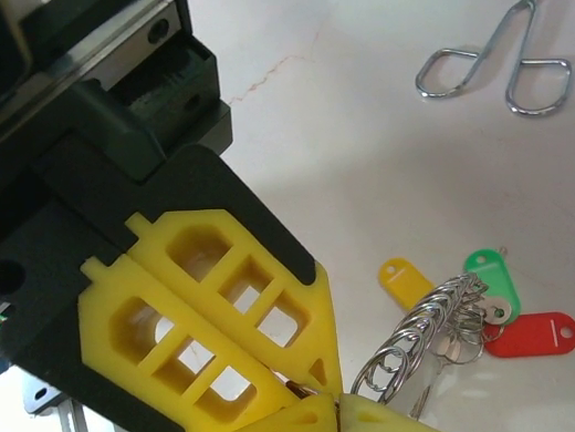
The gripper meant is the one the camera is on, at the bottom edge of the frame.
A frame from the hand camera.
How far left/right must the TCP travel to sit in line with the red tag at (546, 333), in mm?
right: 110 millimetres
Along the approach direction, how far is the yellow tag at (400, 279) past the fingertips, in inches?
roughly 6.5 inches
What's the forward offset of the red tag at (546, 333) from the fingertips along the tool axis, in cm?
roughly 11.9 centimetres
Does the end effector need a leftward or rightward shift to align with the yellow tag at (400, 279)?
right
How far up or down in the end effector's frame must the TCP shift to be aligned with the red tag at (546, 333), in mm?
down: 64 millimetres
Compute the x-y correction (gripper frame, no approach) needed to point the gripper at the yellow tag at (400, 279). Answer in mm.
right: 38 millimetres, down: 57 millimetres
